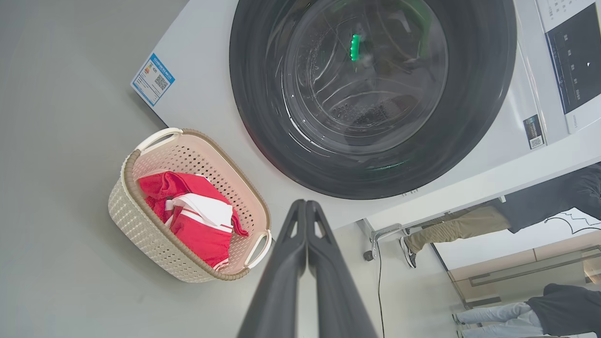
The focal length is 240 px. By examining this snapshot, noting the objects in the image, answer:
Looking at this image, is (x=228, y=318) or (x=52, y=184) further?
(x=228, y=318)

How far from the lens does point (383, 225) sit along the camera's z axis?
1.25m

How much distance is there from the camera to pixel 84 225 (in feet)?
1.13

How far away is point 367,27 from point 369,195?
11.08 inches

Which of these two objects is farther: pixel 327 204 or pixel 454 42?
pixel 327 204

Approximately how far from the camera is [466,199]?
41.24 inches

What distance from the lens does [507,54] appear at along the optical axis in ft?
1.01

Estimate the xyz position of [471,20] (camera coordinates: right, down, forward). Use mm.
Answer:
(229, -200, 312)

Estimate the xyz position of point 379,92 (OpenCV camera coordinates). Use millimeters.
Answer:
(137, -132, 414)

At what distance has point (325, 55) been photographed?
1.333 feet

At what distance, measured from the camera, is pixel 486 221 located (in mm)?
1542

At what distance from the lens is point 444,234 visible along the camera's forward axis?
65.63 inches

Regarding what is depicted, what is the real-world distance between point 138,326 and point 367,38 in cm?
59.0

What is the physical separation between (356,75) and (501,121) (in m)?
0.26

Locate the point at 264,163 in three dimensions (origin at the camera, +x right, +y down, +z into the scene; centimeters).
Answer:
(-7.8, -1.0, 51.6)

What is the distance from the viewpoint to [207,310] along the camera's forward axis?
47.3 centimetres

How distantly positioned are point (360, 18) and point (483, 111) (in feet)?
0.77

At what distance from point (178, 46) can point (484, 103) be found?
514 mm

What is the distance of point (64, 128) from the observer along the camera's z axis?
14.54 inches

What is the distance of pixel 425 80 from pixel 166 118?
0.50 m

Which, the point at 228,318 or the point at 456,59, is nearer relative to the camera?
the point at 456,59
